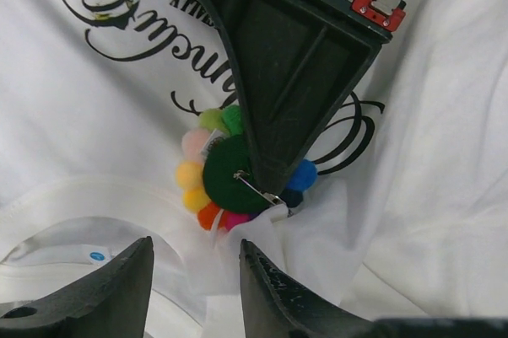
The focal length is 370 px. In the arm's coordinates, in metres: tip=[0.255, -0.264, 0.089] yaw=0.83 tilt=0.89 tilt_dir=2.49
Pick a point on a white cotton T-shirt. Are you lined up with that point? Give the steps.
White cotton T-shirt: pixel (29, 100)
Where the gripper would land if lowered vertically: (209, 237)
Gap right in the picture ≈ -0.115 m
Gap up in the picture ≈ 0.080 m
Picture right, in the arm's axes = (cos(yaw), sin(yaw)) = (cos(0.83), sin(0.83)) = (0.675, 0.738)
Picture up, in the arm's axes = (-sin(yaw), cos(yaw)) = (-0.738, 0.675)
Move = gap right · picture right + gap up · picture up = -0.115 · (0.675, 0.738) + 0.080 · (-0.738, 0.675) = (-0.137, -0.031) m
Target = tip + move = (0.255, -0.264) + (-0.137, -0.031) = (0.118, -0.295) m
Distance to move = √((-0.137)² + (-0.031)²) = 0.140 m
Lined up (within 0.02 m)? 0.140 ≥ 0.02, so no
